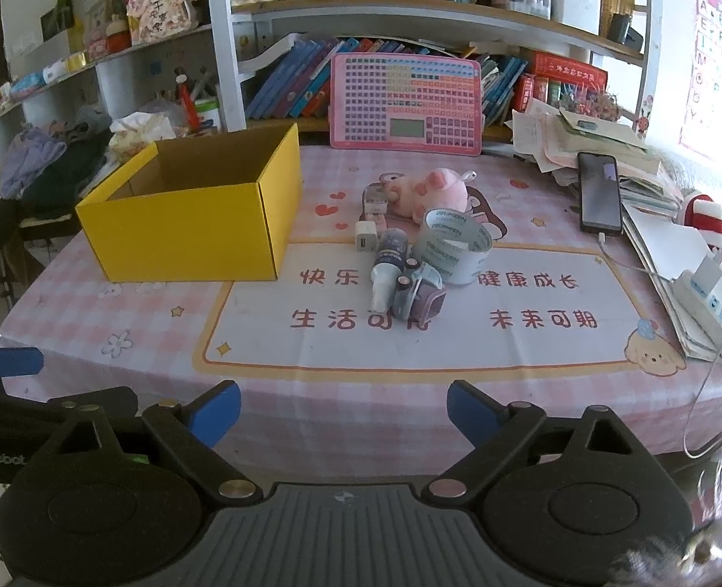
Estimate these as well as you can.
3D distance between the pink plush pig near column 431, row 191 and point column 548, row 120: 0.440 metres
sensor-to-point column 380, row 120 distance: 0.680 metres
point column 296, row 415 z-depth: 0.294 metres
point column 216, row 226 / point column 182, row 119 distance: 0.574 metres
